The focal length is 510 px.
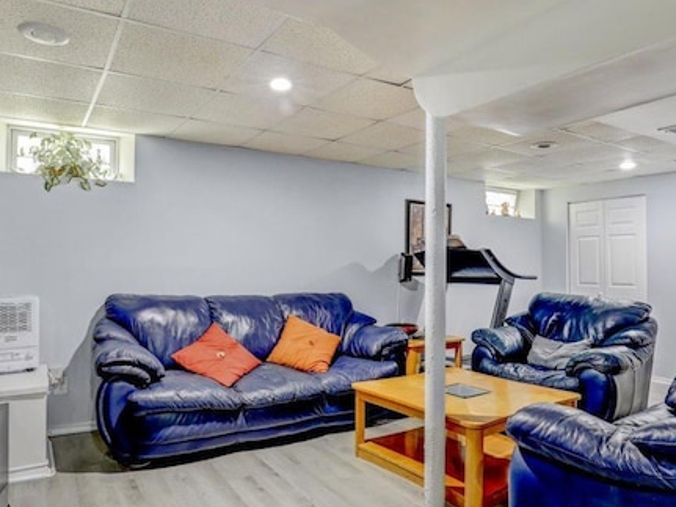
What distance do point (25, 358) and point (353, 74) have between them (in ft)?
9.06

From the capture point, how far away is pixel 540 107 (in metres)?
2.47

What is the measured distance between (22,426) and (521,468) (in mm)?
2706

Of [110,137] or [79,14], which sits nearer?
[79,14]

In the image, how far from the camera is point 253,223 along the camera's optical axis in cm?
477

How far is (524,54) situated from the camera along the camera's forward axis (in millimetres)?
2270

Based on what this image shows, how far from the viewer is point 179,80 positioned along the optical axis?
3.05 m

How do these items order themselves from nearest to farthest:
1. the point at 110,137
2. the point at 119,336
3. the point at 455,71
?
the point at 455,71
the point at 119,336
the point at 110,137

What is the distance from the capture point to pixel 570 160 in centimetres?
517

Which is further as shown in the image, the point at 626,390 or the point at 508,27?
the point at 626,390

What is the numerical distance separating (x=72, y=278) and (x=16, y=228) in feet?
1.71

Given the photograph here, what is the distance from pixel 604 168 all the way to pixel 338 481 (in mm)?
4452

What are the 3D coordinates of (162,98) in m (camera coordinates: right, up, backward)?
(-1.13, 0.99, -3.33)

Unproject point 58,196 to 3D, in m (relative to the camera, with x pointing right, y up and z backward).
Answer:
(-2.12, 0.42, -3.87)

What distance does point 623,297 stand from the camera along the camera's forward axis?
5952mm

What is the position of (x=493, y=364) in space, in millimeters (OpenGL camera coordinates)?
(1349, -978, -4423)

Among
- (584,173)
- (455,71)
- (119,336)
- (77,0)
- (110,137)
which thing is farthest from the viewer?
(584,173)

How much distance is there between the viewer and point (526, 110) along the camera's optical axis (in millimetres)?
2532

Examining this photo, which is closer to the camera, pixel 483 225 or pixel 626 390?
pixel 626 390

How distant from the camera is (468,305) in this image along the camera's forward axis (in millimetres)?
6283

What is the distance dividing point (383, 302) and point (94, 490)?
3.50m

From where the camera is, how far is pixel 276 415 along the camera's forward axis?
3.43m

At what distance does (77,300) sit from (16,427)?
48.9 inches
